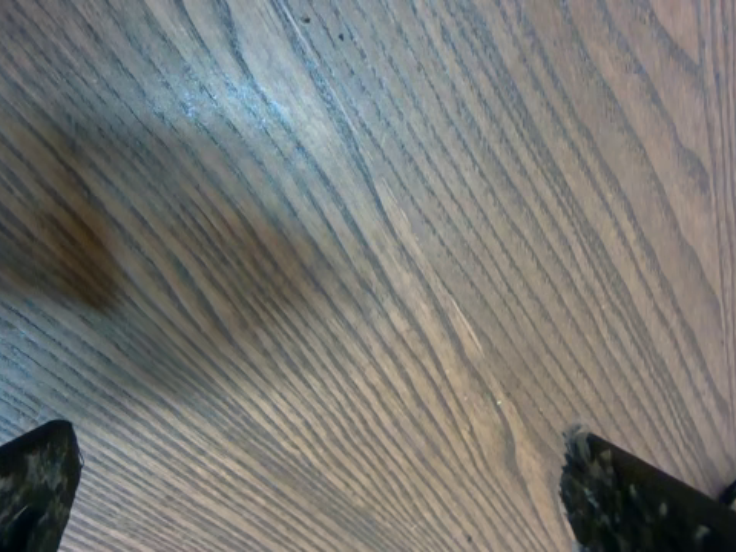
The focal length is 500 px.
Q: Depth estimate for the spot at pixel (x=281, y=312), please. Tell me briefly.
A: 138 mm from the camera.
Q: Depth estimate for the spot at pixel (x=431, y=517), please. Tell me briefly.
A: 213 mm from the camera.
Q: Depth estimate for the spot at pixel (x=229, y=388), please. Tell me briefly.
A: 139 mm from the camera.
Q: Depth estimate for the spot at pixel (x=710, y=29), please. Tell me briefly.
A: 178 mm from the camera.
Q: Depth estimate for the spot at pixel (x=2, y=137), please. Tell me briefly.
A: 91 mm from the camera.
Q: Depth estimate for the spot at pixel (x=239, y=480), please. Tell me briefly.
A: 154 mm from the camera.
Q: Camera-to-spot at pixel (x=425, y=186) range? Tell me briefly.
A: About 145 mm from the camera.
